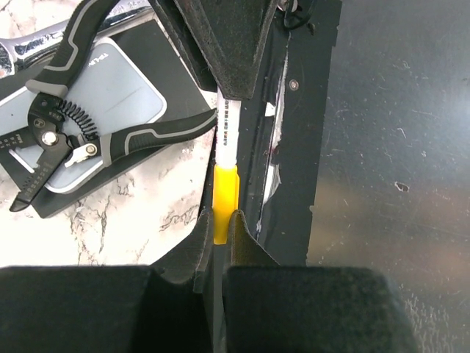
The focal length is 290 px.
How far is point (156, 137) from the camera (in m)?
0.207
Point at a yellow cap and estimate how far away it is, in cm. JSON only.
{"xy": [224, 201], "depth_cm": 13.8}
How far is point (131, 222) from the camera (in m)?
0.248
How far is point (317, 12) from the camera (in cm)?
34.5
